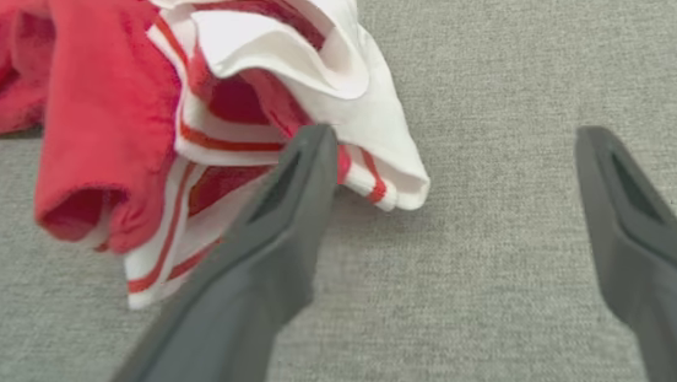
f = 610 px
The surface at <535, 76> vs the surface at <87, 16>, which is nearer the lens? The surface at <87, 16>
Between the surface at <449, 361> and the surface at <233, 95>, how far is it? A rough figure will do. About 9 centimetres
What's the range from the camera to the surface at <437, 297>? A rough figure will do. About 17 centimetres
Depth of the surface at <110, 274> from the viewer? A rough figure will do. About 22 centimetres
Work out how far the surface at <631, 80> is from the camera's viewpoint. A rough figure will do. About 20 centimetres
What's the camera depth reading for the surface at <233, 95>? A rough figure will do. About 17 centimetres
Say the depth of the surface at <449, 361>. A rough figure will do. About 16 centimetres
